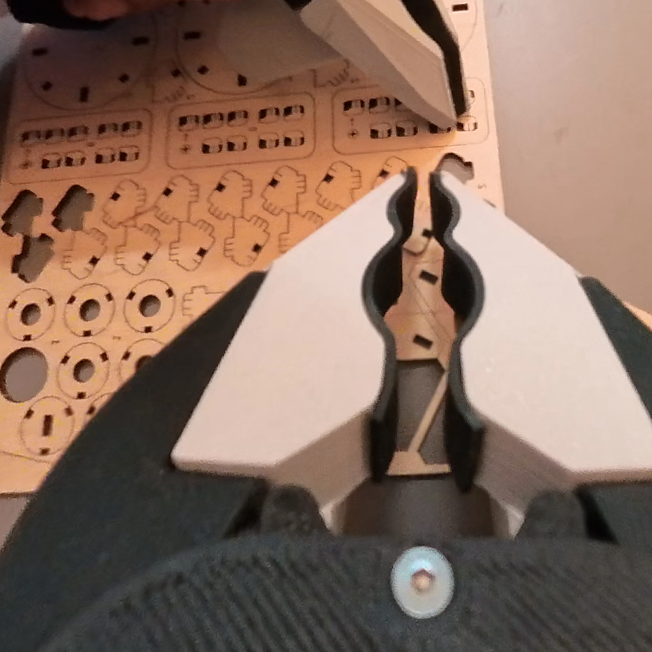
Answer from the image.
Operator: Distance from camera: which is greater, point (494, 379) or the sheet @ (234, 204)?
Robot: the sheet @ (234, 204)
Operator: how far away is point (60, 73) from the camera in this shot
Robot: 207 mm
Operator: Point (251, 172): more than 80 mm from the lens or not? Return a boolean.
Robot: true
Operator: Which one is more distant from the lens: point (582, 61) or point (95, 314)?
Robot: point (95, 314)
